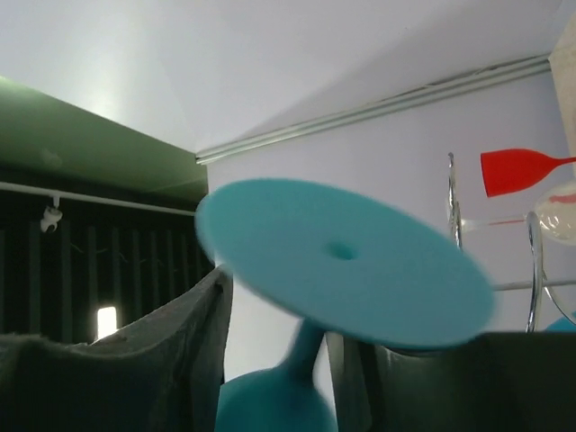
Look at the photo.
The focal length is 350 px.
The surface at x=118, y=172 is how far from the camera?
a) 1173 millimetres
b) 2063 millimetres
b
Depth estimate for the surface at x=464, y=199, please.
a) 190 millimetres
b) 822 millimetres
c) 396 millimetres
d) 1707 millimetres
b
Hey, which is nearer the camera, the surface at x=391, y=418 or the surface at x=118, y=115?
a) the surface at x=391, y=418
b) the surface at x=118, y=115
a
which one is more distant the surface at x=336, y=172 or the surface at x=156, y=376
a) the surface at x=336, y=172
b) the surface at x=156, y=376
a
